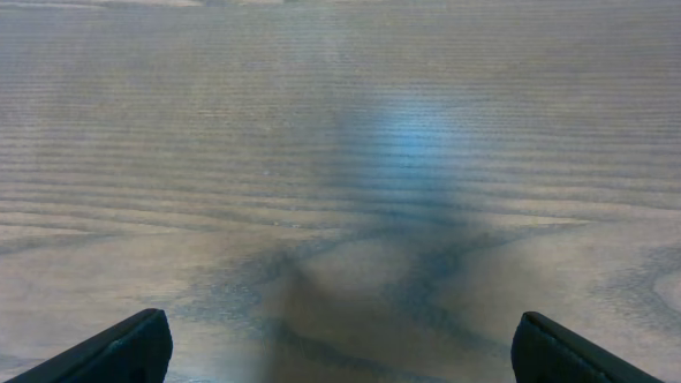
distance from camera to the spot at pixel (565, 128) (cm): 22.3
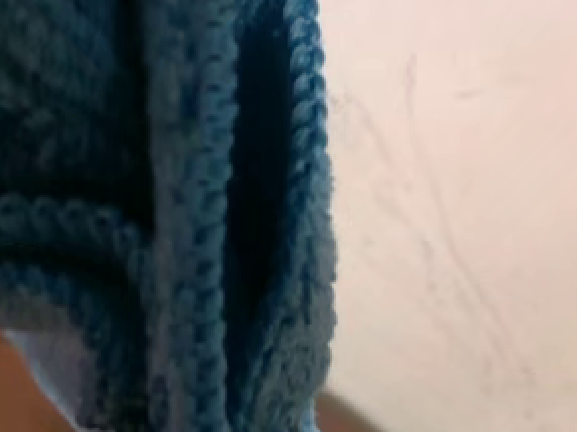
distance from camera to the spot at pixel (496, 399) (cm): 57.3
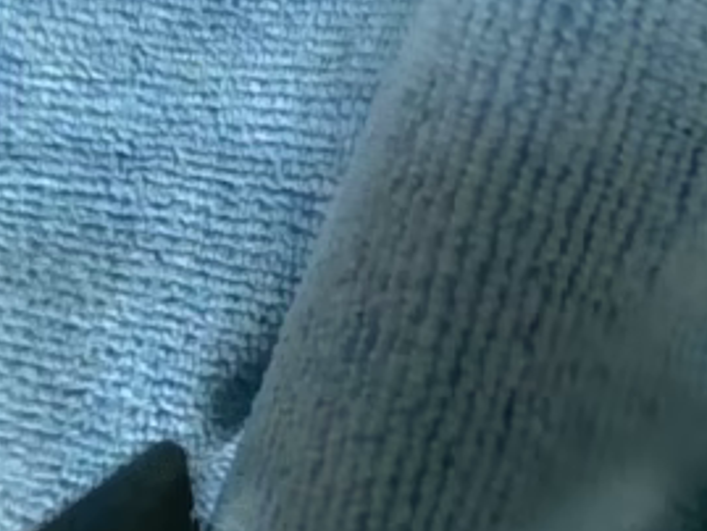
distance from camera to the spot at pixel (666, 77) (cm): 7.8
